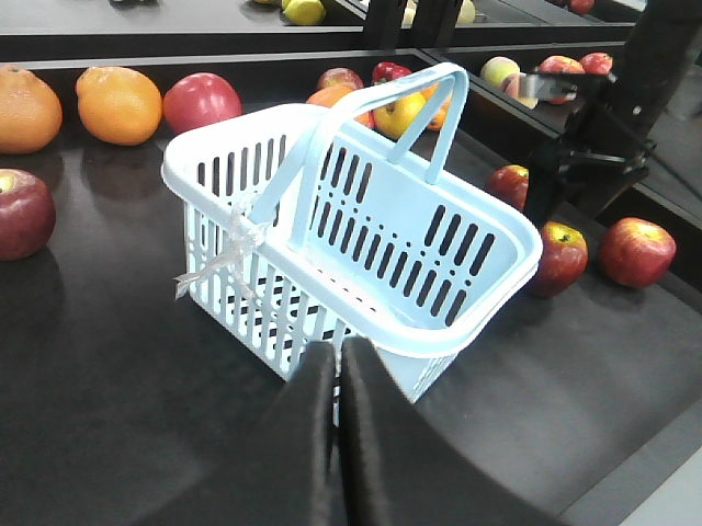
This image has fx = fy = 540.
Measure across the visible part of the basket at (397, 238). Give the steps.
Physical size ≈ 28.3 cm
Edge pixels: (190, 293), (513, 209)
Size in the image = sqrt((513 - 190)^2 + (293 - 209)^2) = 334 px
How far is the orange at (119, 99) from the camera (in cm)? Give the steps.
Physical size ≈ 9.0 cm
Edge pixels: (119, 67), (119, 144)
Size in the image = 144 - 67 = 77 px
Distance from the camera = focal length * physical size / size in the image = 540 * 9.0 / 77 = 63.1 cm
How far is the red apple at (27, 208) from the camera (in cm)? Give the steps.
Physical size ≈ 7.5 cm
Edge pixels: (27, 172), (27, 255)
Size in the image = 255 - 172 = 83 px
Distance from the camera = focal length * physical size / size in the image = 540 * 7.5 / 83 = 48.8 cm
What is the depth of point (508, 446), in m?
0.45
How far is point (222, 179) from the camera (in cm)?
48.1
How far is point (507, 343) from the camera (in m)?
0.55
